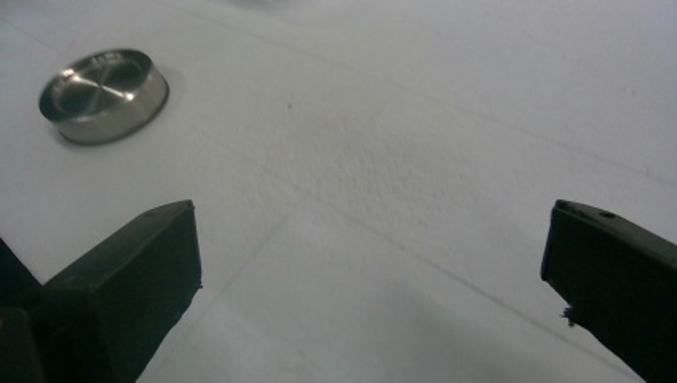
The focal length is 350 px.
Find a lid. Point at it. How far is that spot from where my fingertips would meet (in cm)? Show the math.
Where the fingertips would meet: pixel (365, 211), depth ~ 11.2 cm
Lid: pixel (102, 94), depth ~ 21.3 cm
Forward = object depth - fingertip depth = 21.3 - 11.2 = 10.1 cm
Right of the fingertips ~ -15.4 cm
Down from the fingertips ~ -6.6 cm
Straight-line distance = sqrt(forward**2 + right**2 + down**2) = sqrt(10.1**2 + (-15.4)**2 + (-6.6)**2) = 19.6 cm
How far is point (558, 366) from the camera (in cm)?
12.6
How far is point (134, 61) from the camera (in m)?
0.23
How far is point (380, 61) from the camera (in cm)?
23.1
